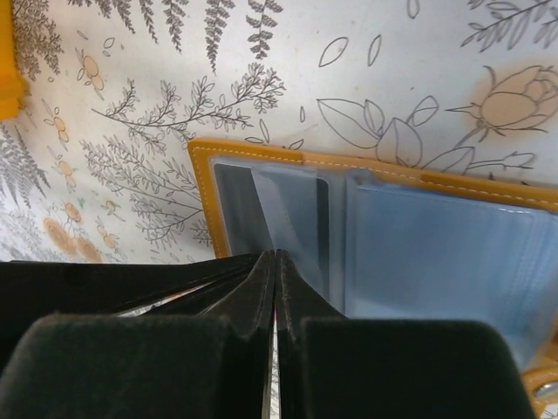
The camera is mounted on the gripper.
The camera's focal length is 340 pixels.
- Relative to the camera, is point (136, 374) nearer than point (211, 77)?
A. No B. Yes
- B
- distance from point (136, 374) to point (218, 61)?
A. 27.1 centimetres B. 12.6 centimetres
- B
- How far back from the lens is point (371, 142)?
A. 12.0 centimetres B. 1.5 centimetres C. 6.0 centimetres D. 3.0 centimetres
- A
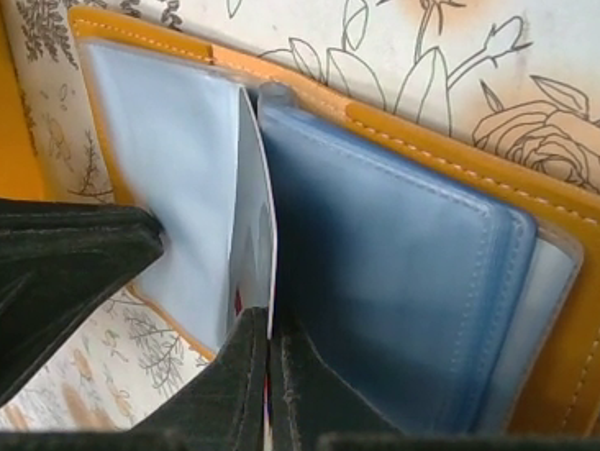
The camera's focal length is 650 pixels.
- Relative to the camera, is point (586, 359) nearer than point (153, 241)?
A. No B. Yes
- B
- distance from point (558, 100) to point (231, 133)?
A. 5.4 centimetres B. 7.6 centimetres
- B
- How far back from the lens is point (105, 214)?
A. 12.1 centimetres B. 7.8 centimetres C. 18.9 centimetres
- C
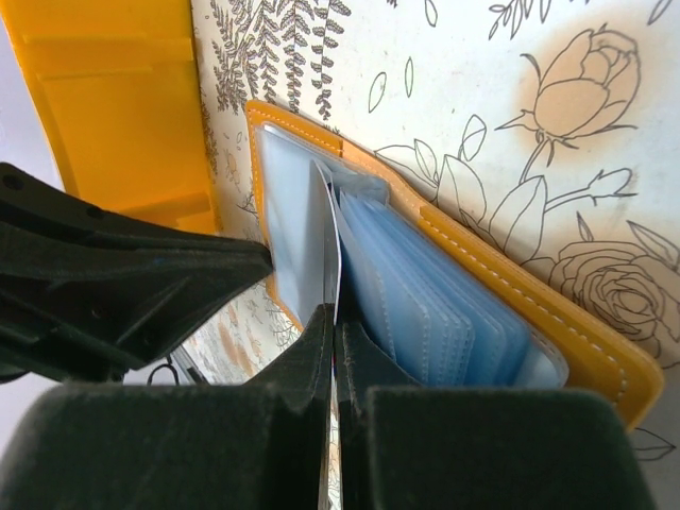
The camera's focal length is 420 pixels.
- Relative to the camera, is point (656, 205) nearer than point (299, 224)?
A. No B. Yes
- B
- distance from point (244, 31) to point (299, 224)?
A. 8.3 centimetres B. 4.4 centimetres
- A
- How far back from the lens is point (233, 54)?
A. 18.3 centimetres B. 36.6 centimetres C. 73.2 centimetres
- A
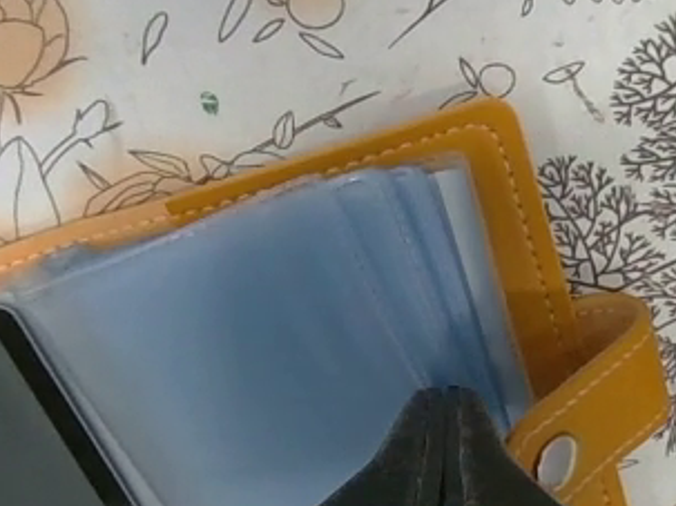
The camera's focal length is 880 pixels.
- Relative to the camera, is point (157, 502) nearer than point (462, 34)?
A. No B. Yes
- A
- distance from point (378, 277) to point (224, 357)?
A. 3.1 centimetres B. 1.9 centimetres
- A
- How far back from the lens is point (217, 170)?
A. 15.0 centimetres B. 26.5 centimetres
- A
